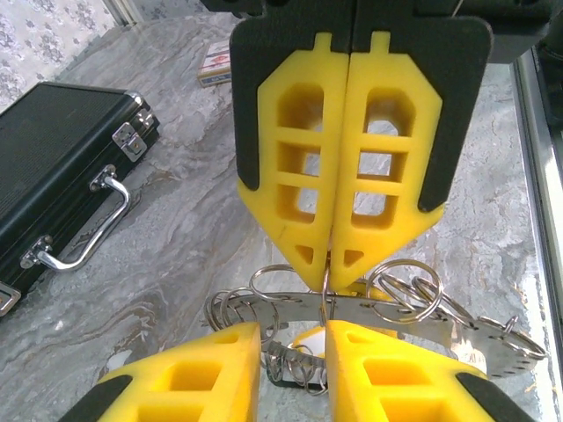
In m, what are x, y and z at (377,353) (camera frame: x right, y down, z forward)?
(0.019, 0.030, 0.072)

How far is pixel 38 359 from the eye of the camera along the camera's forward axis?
0.29 metres

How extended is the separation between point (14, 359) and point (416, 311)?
1.143 ft

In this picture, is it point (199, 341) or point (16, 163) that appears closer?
point (199, 341)

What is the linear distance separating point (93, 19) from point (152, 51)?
245 mm

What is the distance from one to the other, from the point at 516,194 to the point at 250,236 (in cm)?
21.8

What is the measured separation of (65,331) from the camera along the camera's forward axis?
298 mm

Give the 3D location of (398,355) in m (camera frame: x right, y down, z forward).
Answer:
(0.023, 0.030, 0.071)

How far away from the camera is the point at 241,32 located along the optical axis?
0.07 meters

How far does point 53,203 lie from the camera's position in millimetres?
333

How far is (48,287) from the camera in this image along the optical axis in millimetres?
334

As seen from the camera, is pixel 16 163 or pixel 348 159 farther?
pixel 16 163

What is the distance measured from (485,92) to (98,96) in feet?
1.39

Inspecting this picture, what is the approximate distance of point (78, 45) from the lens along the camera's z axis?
2.245 ft

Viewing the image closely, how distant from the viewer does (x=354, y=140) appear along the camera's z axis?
0.256 ft

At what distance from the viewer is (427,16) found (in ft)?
0.22

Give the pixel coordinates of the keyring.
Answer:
(401, 320)

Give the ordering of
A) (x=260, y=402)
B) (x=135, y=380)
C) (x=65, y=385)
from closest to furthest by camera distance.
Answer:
(x=135, y=380) → (x=260, y=402) → (x=65, y=385)
